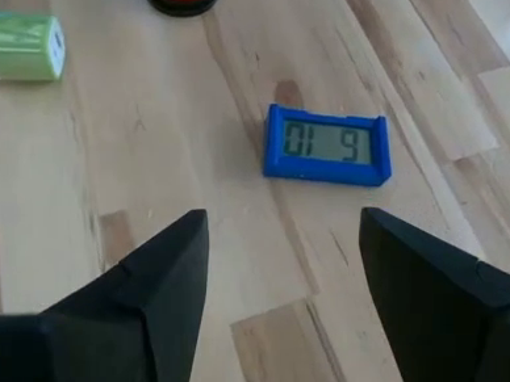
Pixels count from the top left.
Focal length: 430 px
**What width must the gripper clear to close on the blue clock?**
0.034 meters.

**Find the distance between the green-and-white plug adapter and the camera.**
0.203 meters.

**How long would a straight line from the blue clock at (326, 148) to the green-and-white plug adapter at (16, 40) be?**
0.160 meters.

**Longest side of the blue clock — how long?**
0.062 meters.

